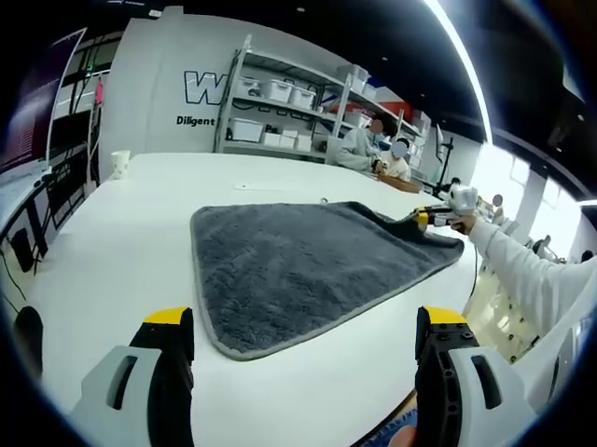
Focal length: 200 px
distance from camera to point (456, 171) (centimeters):
443.5
Euclidean distance point (222, 168) to point (383, 250) (centimeters):
64.3
depth to point (282, 308) (centimeters):
20.5
point (222, 168) depth (from camera) (centimeters):
71.0
nearer to lens (point (383, 250) / point (187, 156)):
point (383, 250)
farther one between point (272, 130) and point (285, 87):
point (272, 130)
distance between point (187, 156) and point (456, 171) (centimeters):
646.0
